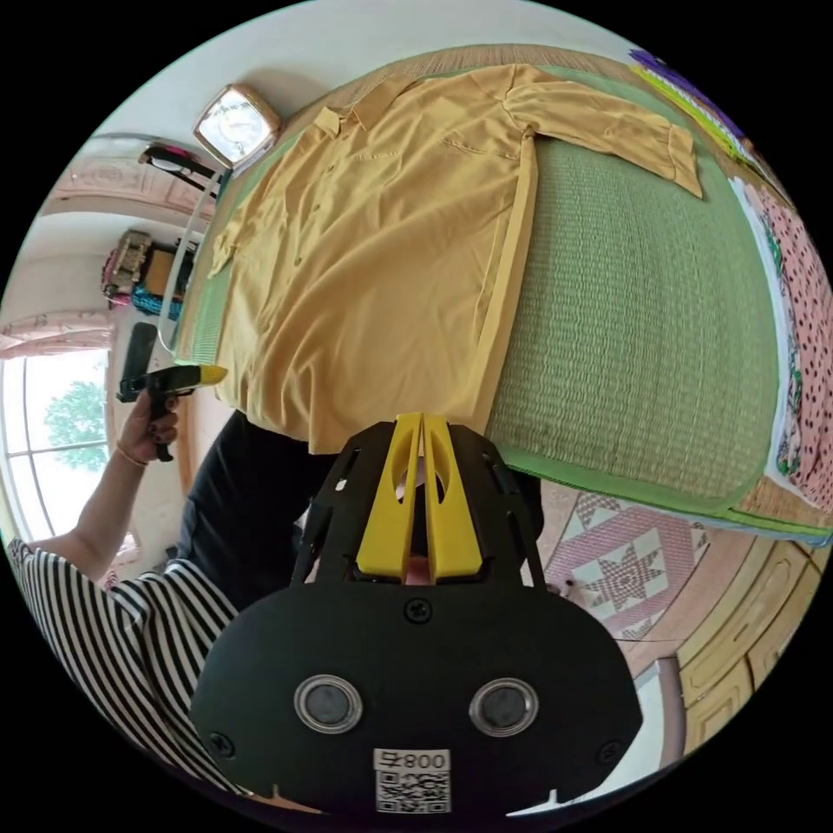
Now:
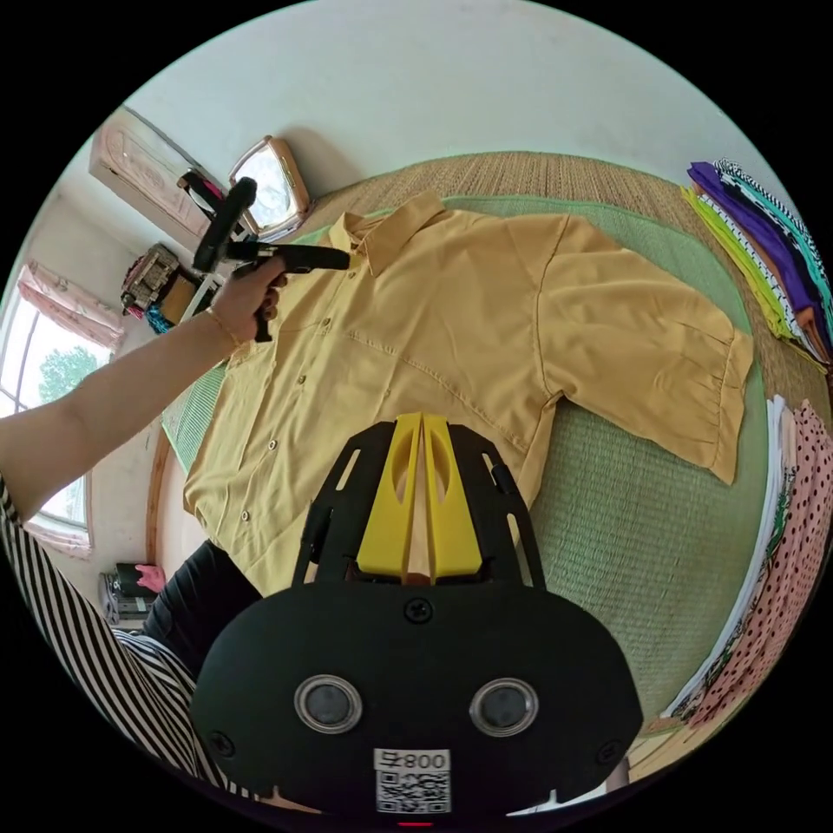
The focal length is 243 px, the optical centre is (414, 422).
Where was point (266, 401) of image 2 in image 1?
[284, 248]
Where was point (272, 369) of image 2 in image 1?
[284, 219]
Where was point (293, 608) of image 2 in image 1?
on the gripper
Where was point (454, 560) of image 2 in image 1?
on the gripper
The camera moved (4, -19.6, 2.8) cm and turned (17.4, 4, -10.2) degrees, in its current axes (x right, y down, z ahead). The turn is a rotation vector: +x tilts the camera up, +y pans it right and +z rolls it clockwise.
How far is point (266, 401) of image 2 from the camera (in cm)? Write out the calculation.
In image 1: (284, 248)
Lens distortion: too large to triangulate
Estimated depth ≈ 33.7 cm
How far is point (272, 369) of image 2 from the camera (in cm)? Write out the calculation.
In image 1: (284, 219)
Lens distortion: too large to triangulate
Estimated depth ≈ 35.5 cm
